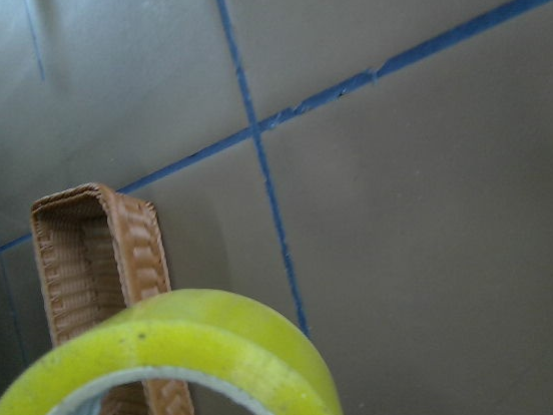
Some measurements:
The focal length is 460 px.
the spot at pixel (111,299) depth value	63.1 cm
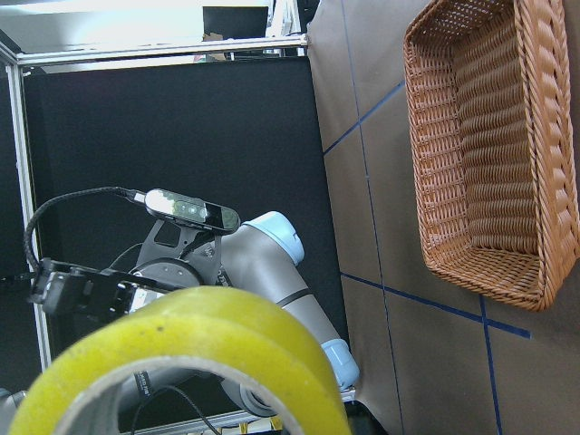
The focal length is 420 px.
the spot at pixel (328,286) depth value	140.4 cm
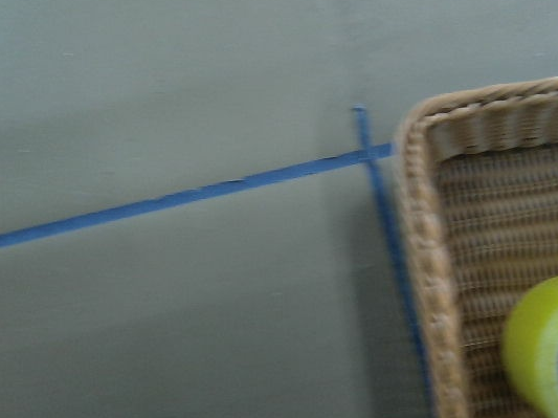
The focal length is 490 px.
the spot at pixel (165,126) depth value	37.0 cm
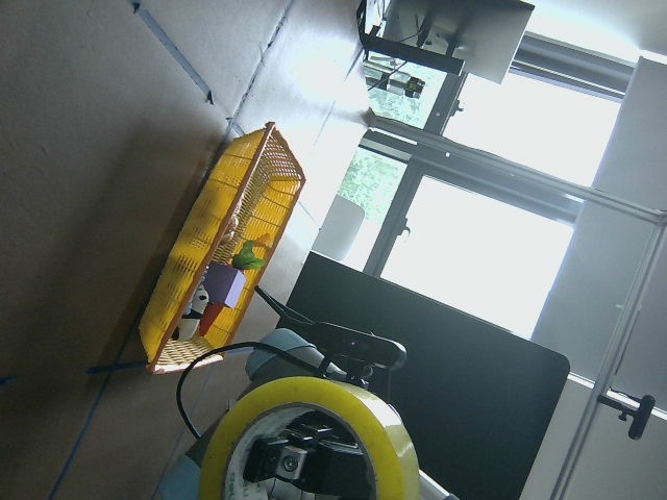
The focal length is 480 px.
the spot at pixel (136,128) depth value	60.7 cm
